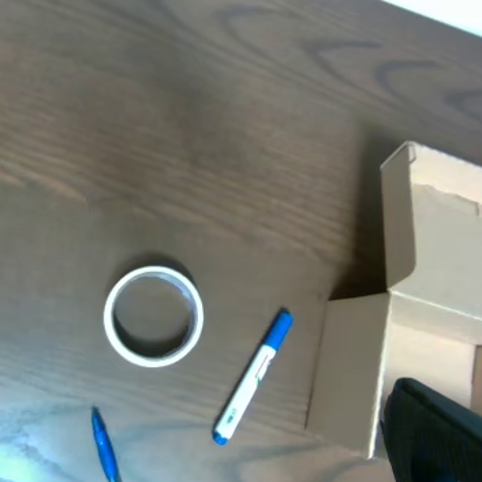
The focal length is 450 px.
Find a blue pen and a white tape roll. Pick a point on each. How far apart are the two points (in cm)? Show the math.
Blue pen: pixel (232, 414), depth ~ 41.5 cm
White tape roll: pixel (148, 272), depth ~ 41.6 cm
Offset across the image ~ 15.5 cm
Depth offset = 41.6 - 41.5 = 0.1 cm
Straight-line distance = sqrt(offset across the image**2 + depth offset**2) = sqrt(15.5**2 + 0.1**2) = 15.5 cm
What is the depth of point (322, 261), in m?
0.474
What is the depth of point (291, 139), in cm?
49.3
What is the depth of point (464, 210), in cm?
44.3
